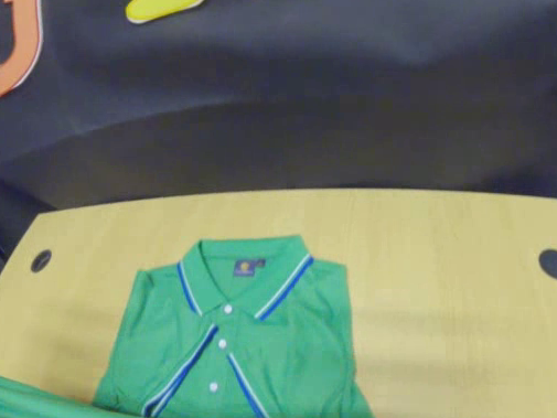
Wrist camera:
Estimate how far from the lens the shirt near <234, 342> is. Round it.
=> 14 in.
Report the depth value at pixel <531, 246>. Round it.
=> 16 in.
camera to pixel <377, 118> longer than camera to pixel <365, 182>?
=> Nope.
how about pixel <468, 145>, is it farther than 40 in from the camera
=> Nope.
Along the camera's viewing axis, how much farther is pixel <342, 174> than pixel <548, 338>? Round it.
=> 9 in.
